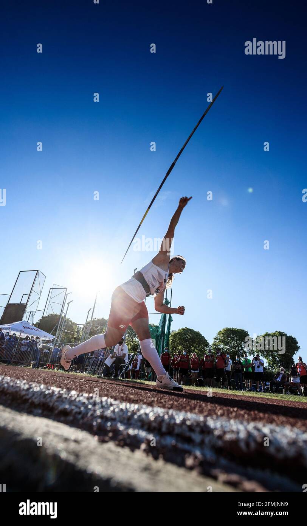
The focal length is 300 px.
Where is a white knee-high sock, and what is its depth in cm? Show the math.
Position in the image: (87, 346)
Opposite edges: (66, 356), (104, 338)
Size in pixels = sqrt((104 - 66)^2 + (356 - 338)^2) = 42 px
Real size: about 35.6 cm
Distance = focal length * real size / size in pixels = 300 * 35.6 / 42 = 254.3 cm
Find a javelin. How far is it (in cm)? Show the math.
Position in the image: (171, 169)
Opposite edges: (120, 264), (223, 86)
Size in pixels = sqrt((223 - 120)^2 + (264 - 86)^2) = 206 px
Real size: about 243.6 cm
Distance = focal length * real size / size in pixels = 300 * 243.6 / 206 = 354.8 cm
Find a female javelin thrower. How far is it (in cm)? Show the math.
Position in the image: (137, 309)
Opposite edges: (67, 369), (189, 197)
Size in pixels = sqrt((189 - 67)^2 + (369 - 197)^2) = 211 px
Real size: about 174.3 cm
Distance = focal length * real size / size in pixels = 300 * 174.3 / 211 = 247.8 cm
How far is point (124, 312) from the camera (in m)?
2.418
